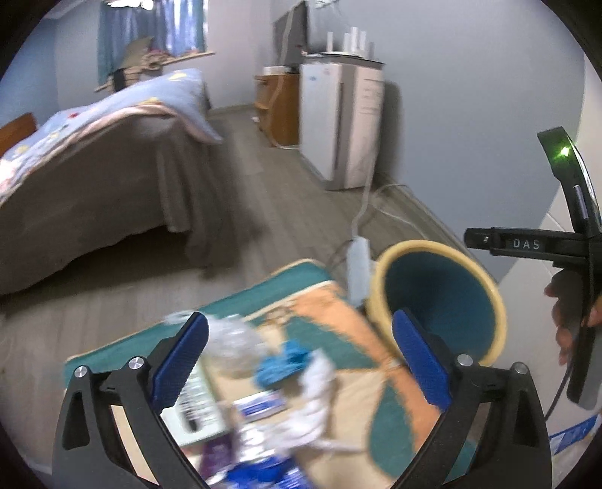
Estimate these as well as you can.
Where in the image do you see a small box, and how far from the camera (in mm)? (196, 406), 189 mm
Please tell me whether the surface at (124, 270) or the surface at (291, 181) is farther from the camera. the surface at (291, 181)
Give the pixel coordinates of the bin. (432, 248)
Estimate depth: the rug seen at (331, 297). 337 mm
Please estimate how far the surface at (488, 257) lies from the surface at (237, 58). 3093 mm
